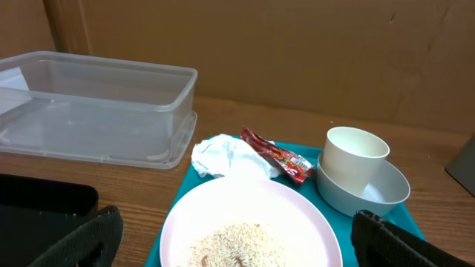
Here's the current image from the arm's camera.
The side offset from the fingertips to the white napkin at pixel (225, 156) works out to 2 cm left.
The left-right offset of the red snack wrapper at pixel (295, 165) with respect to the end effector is 8 cm right.
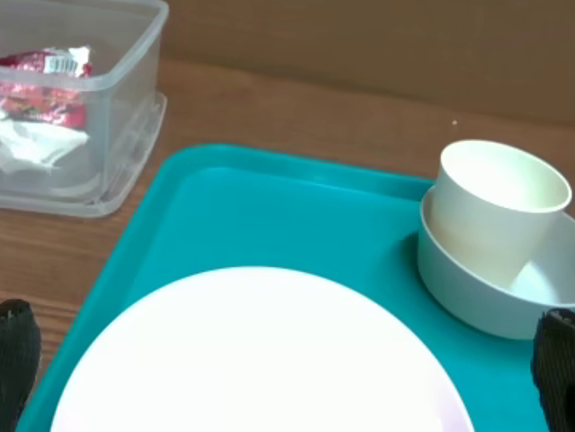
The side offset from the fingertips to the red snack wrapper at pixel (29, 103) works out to 16 cm left.
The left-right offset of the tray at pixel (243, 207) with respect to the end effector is 3 cm left.
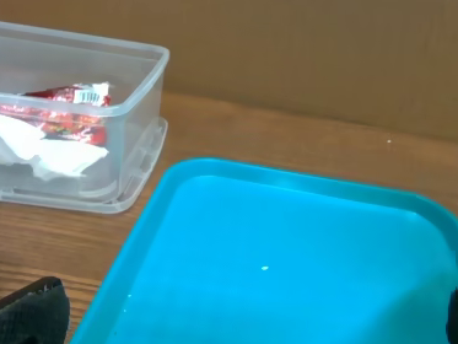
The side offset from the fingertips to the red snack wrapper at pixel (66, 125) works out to 16 cm left.
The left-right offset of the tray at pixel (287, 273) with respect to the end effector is 2 cm right.
